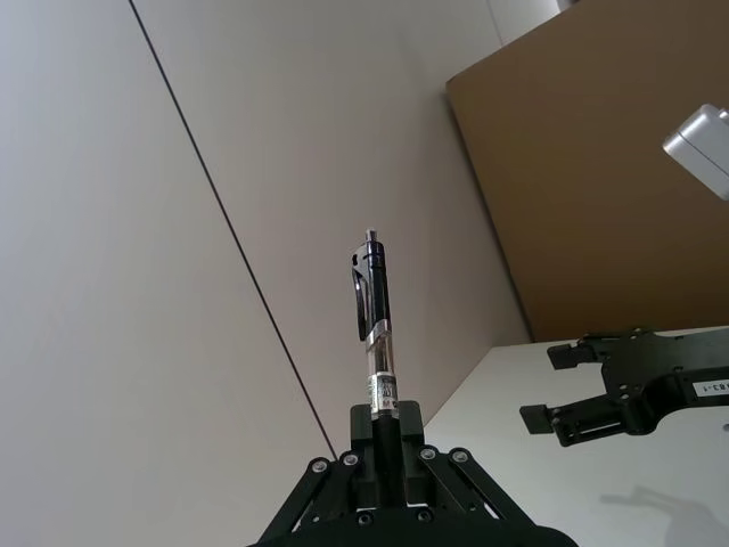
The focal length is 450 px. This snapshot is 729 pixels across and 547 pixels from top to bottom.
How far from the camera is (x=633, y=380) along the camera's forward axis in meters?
0.273

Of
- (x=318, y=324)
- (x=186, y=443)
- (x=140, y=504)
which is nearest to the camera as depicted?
(x=140, y=504)

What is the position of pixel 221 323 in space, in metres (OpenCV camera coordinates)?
(-0.157, 0.061, 0.486)

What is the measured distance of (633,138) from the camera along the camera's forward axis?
692 millimetres

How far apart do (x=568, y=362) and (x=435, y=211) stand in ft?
1.652

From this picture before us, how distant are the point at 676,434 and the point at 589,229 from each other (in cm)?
38.9

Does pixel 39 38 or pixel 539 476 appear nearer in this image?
pixel 39 38

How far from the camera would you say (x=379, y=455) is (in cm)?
15.1

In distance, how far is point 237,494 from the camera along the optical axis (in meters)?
0.460

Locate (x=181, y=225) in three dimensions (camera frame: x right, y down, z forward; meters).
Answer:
(-0.196, -0.044, 0.474)

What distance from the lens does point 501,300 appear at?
0.942m

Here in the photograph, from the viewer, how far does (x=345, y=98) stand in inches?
27.42

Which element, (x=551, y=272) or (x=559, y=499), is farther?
(x=551, y=272)

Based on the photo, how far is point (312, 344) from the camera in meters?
0.569

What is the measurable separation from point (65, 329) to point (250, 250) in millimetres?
205

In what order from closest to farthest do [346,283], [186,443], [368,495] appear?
[368,495], [186,443], [346,283]

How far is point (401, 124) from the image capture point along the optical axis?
0.794 meters

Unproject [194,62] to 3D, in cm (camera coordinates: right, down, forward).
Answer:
(-19.9, -23.7, 51.6)

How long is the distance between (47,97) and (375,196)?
17.03 inches

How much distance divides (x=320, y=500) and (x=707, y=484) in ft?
1.524

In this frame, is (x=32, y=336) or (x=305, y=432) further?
(x=305, y=432)

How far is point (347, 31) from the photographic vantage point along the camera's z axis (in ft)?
2.386

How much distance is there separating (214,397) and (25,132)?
0.298m
